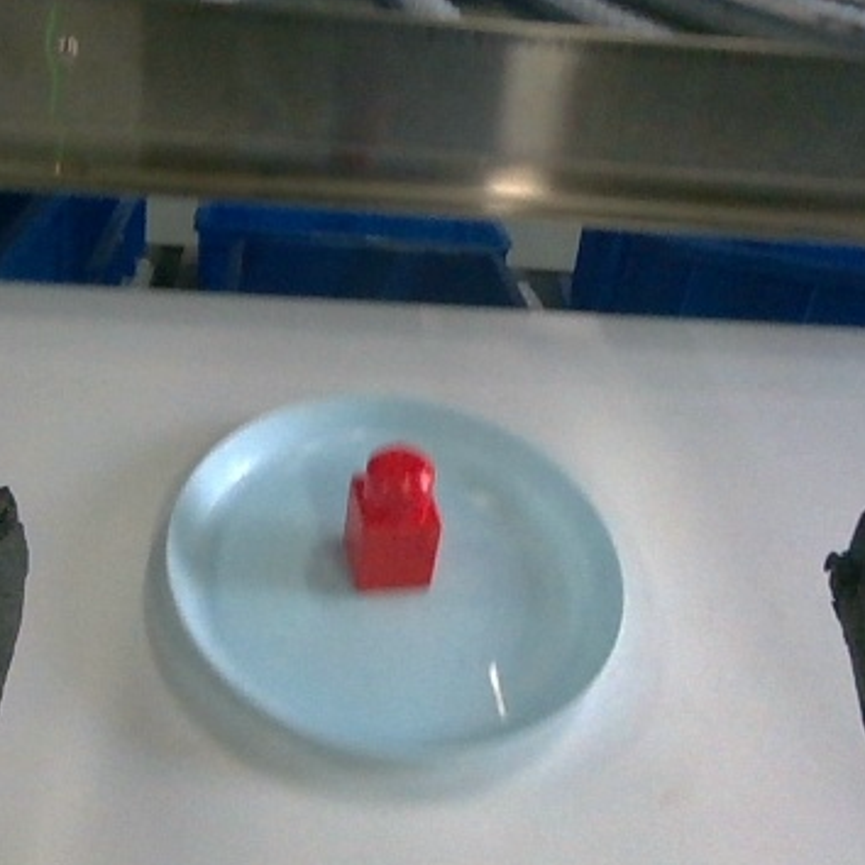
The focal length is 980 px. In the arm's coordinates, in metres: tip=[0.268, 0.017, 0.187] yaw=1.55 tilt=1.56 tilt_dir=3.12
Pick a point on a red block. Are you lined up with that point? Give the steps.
Red block: at (394, 524)
Going straight down, the gripper lands: below the image
Gap right in the image ≈ 0.023 m
Gap up in the image ≈ 0.206 m
Image right, in the arm's axes = (cos(yaw), sin(yaw)) = (cos(1.55), sin(1.55)) = (0.021, 1.000)
Image up, in the arm's axes = (-sin(yaw), cos(yaw)) = (-1.000, 0.021)
Move = gap right × image right + gap up × image up = 0.023 × (0.021, 1.000) + 0.206 × (-1.000, 0.021) = (-0.206, 0.027) m
Goal = tip + move = (0.268, 0.017) + (-0.206, 0.027) = (0.062, 0.044) m
Length of the move = √((-0.206)² + 0.027²) = 0.208 m
Lined up (within 0.02 m)? 0.208 ≥ 0.02, so no
